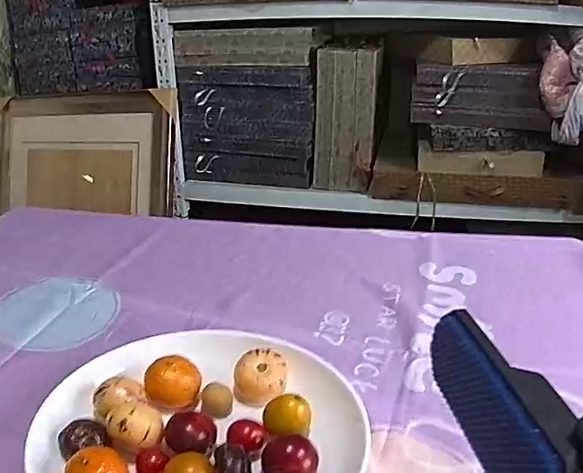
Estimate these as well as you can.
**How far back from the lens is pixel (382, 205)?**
~143.9 centimetres

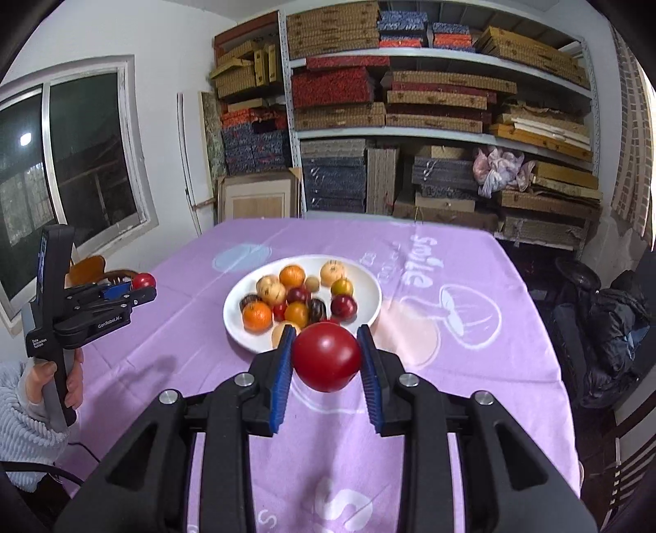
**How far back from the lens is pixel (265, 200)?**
~152.1 centimetres

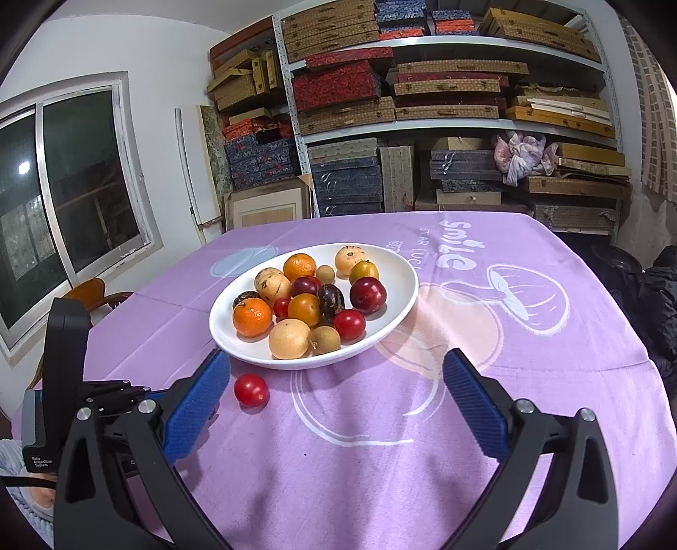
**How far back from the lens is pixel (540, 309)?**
~24.2 centimetres

